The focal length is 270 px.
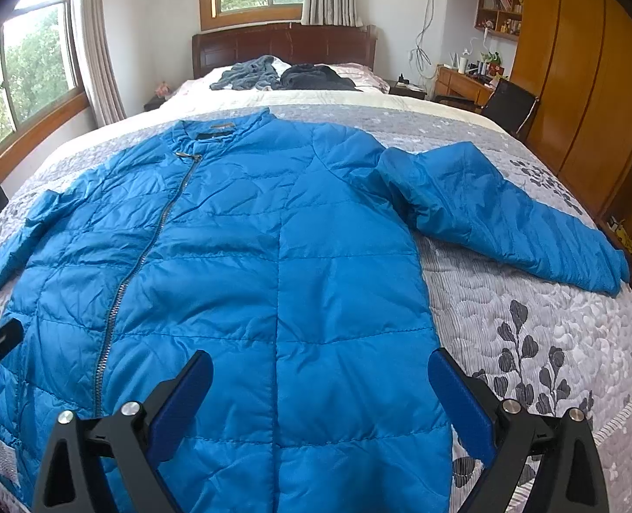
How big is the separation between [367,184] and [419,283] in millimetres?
107

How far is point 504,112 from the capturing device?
1.196 m

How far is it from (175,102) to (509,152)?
2.097 meters

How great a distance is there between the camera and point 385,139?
1.167 ft

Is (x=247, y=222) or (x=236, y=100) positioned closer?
(x=247, y=222)

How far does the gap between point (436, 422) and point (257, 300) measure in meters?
0.131

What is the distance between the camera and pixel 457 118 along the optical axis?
50.0cm

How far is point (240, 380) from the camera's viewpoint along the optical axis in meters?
0.129

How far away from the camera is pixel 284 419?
11.8 centimetres

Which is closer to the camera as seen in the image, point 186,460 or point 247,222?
point 186,460

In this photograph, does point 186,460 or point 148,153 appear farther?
point 148,153

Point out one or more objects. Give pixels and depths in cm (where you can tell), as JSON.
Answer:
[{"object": "wooden wardrobe", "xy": [582, 86]}, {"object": "grey floral bedspread", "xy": [538, 318], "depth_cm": 16.8}, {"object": "bright blue quilted jacket", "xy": [250, 256], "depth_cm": 19.3}]

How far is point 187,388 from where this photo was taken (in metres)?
0.079

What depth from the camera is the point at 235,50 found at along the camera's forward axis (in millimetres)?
1883

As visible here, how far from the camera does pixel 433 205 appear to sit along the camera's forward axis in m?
0.214

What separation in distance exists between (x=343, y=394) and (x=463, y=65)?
2.785m

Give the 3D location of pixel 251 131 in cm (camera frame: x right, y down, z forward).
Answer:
(-9.3, -18.1, 34.8)

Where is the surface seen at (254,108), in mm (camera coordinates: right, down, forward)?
(-117, -286, 451)
